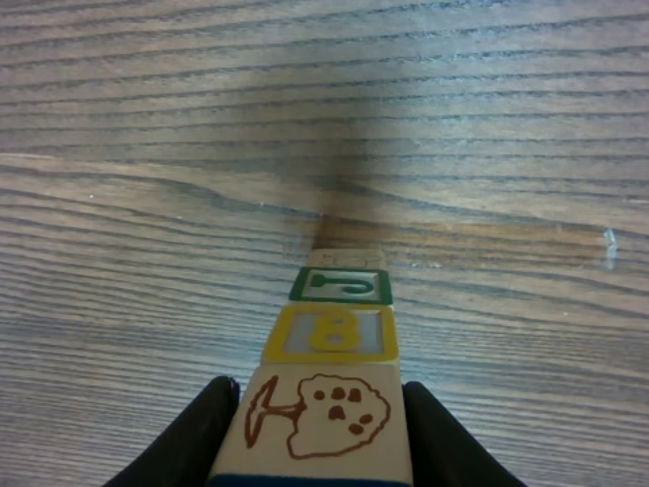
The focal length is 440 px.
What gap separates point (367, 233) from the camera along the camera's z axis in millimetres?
176

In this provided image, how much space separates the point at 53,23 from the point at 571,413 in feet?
0.86

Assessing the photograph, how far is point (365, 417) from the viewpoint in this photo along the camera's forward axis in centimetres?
7.5

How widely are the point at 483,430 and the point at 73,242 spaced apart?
197 mm

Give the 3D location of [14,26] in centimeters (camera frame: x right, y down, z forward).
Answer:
(-11.8, -8.2, 16.6)

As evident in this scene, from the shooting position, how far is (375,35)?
0.515 feet

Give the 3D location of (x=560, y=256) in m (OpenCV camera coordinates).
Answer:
(0.094, 0.005, 0.172)

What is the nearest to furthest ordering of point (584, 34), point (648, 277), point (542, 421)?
point (584, 34) < point (648, 277) < point (542, 421)

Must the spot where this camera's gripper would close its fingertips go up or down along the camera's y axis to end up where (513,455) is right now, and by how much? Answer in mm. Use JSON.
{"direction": "down", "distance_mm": 62}

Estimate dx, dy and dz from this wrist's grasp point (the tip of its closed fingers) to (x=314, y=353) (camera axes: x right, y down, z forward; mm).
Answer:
(-3, -10, 0)

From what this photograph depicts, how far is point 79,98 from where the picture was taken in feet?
0.56

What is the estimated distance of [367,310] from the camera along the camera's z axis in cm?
11.6

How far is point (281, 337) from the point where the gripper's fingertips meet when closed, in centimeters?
1.9

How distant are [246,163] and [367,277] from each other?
69mm

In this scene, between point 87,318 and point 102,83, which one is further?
point 87,318

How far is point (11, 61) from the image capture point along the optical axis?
17.0 centimetres

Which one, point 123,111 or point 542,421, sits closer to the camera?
point 123,111

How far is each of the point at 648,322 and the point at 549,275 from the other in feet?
0.15

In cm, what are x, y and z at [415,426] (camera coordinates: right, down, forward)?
(1.6, 3.2, 7.7)

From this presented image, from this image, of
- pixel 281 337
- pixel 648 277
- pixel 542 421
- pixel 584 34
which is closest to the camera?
pixel 281 337

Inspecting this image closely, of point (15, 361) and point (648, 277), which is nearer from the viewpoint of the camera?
point (648, 277)

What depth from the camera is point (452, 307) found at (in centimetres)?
18.1

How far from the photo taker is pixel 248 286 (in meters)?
0.19

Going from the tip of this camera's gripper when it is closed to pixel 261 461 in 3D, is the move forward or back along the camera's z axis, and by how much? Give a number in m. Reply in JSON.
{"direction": "back", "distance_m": 0.029}

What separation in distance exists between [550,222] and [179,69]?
0.15m

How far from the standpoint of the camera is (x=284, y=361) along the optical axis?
9.3 centimetres

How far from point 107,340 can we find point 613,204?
219mm
